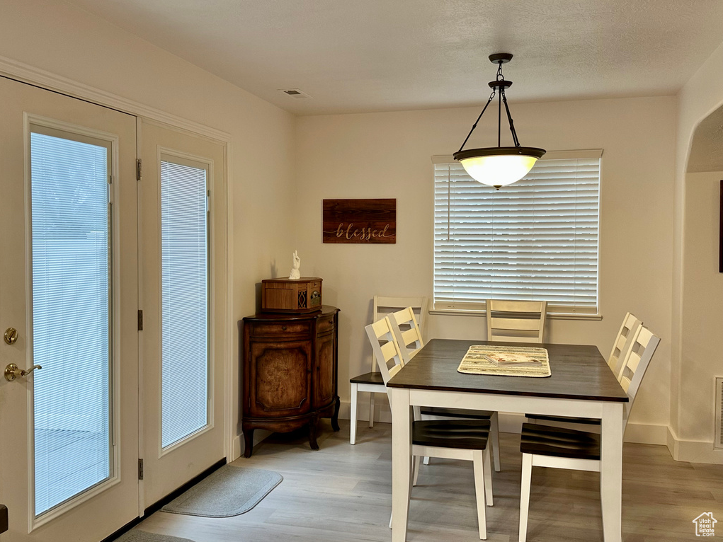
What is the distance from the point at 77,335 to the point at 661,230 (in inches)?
151

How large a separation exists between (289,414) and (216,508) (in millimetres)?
936

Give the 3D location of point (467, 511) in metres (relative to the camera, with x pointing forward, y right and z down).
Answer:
(3.19, 0.56, 1.28)

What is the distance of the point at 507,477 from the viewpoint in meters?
3.66

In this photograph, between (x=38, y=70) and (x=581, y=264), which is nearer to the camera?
(x=38, y=70)

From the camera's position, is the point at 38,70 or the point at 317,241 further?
the point at 317,241

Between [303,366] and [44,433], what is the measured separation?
187cm

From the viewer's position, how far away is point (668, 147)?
426 cm

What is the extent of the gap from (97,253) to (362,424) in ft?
9.10

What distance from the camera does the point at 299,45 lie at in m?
3.16

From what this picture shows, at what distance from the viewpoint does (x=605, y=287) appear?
173 inches

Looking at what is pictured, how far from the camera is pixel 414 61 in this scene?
3.42m

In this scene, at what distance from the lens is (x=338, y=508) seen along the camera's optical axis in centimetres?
323

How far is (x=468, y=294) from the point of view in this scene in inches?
185

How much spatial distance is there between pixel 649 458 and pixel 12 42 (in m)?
4.28

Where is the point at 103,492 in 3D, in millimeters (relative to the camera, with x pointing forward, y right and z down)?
(2788, -1208, 1035)

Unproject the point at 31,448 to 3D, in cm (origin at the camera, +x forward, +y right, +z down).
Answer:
(239, -132, 71)

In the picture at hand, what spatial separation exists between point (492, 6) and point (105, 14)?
1732 mm

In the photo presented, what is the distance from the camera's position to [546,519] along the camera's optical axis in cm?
309

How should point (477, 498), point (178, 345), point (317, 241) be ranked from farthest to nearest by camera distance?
point (317, 241) → point (178, 345) → point (477, 498)

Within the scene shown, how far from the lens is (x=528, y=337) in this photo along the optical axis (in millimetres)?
4497

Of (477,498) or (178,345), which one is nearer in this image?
(477,498)

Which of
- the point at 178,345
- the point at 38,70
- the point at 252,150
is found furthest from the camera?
the point at 252,150
